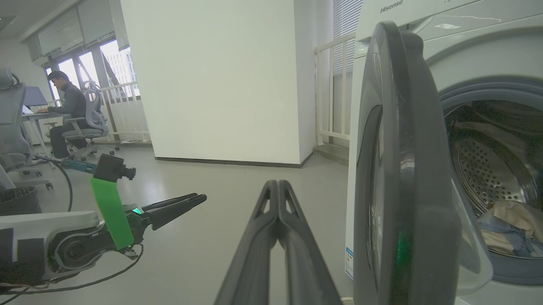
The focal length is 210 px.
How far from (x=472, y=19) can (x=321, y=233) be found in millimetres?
910

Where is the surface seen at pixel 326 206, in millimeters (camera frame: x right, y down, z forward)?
(334, 303, 1183)

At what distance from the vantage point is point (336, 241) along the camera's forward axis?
90.3 centimetres

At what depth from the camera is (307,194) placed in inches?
52.73

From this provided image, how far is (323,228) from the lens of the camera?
1015mm

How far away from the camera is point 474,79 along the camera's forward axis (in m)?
0.278

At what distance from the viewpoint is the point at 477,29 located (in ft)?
0.863

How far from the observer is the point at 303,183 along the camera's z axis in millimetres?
1498

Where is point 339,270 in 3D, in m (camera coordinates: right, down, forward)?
(0.256, 0.421, 0.741)

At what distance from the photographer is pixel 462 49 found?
280mm

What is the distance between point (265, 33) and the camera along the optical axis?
1535mm

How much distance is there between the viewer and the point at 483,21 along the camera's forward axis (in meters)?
0.256

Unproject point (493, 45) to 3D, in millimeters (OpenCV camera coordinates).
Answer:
(297, -145, 251)
